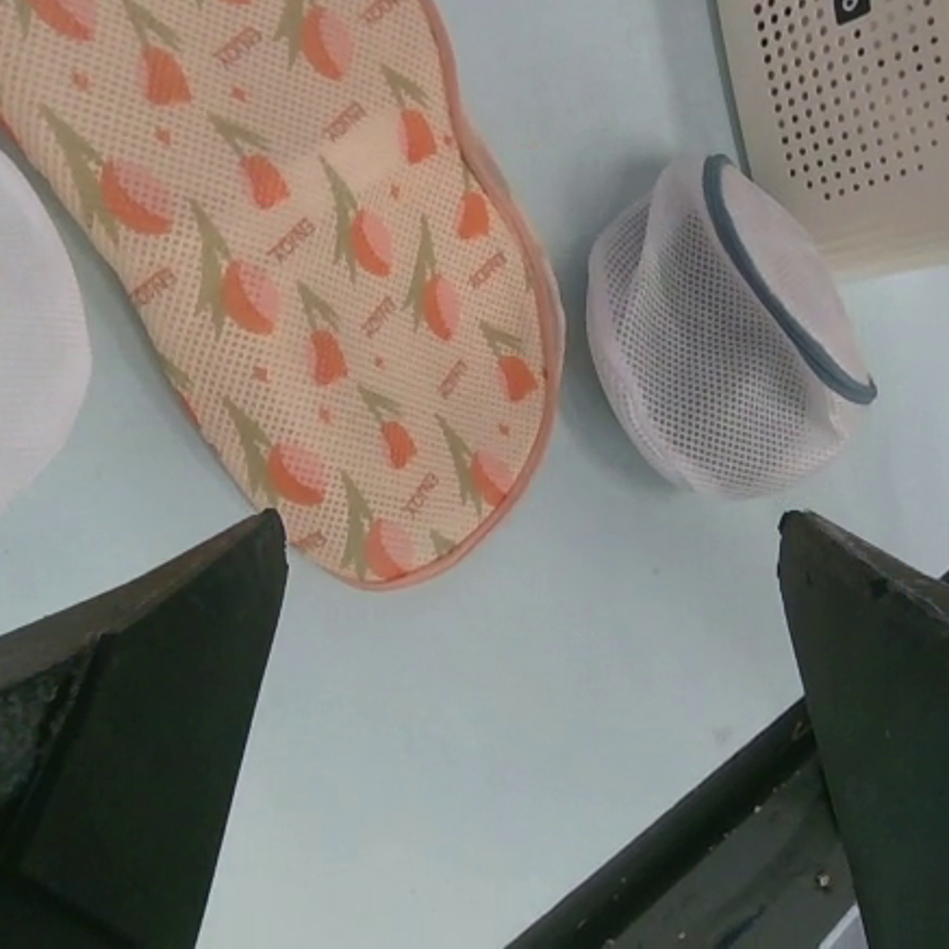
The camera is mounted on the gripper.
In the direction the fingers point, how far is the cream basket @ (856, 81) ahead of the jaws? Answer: 38.2 cm
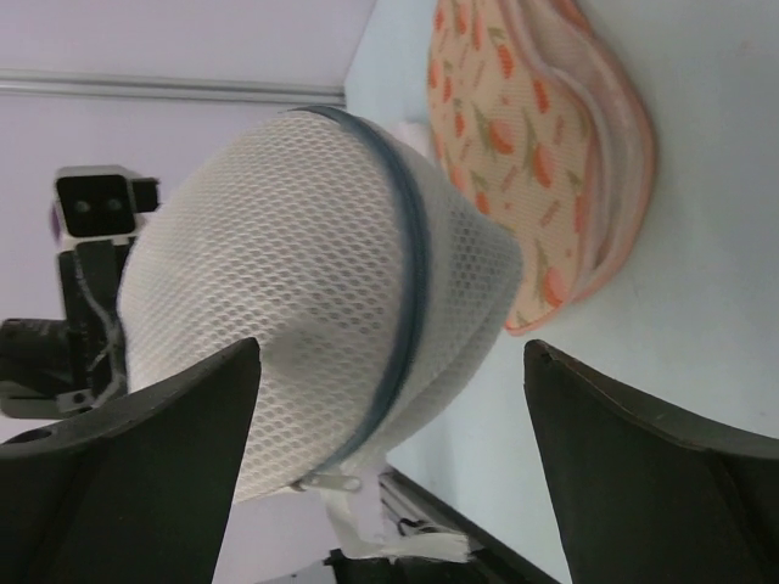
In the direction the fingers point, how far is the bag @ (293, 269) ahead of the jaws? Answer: 2.3 cm
